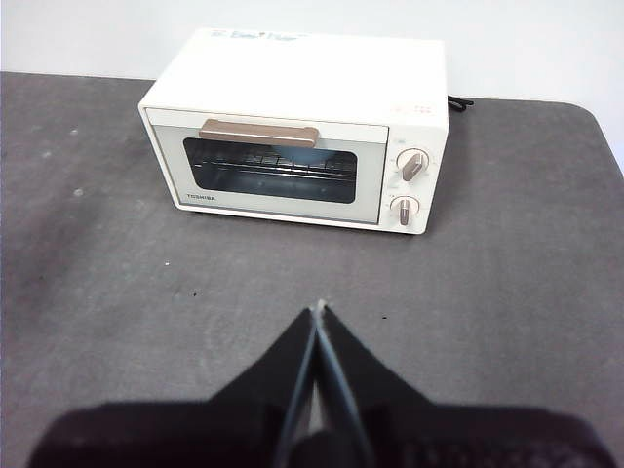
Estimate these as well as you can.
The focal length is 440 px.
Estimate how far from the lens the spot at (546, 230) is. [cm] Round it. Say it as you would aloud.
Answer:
Sixty-four centimetres.
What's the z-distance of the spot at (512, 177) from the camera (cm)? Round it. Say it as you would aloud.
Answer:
Seventy-two centimetres.
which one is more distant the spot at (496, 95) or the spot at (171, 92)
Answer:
The spot at (496, 95).
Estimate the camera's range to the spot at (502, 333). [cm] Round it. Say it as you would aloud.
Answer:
Fifty-three centimetres.
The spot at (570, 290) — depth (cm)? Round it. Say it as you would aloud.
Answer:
Fifty-seven centimetres.
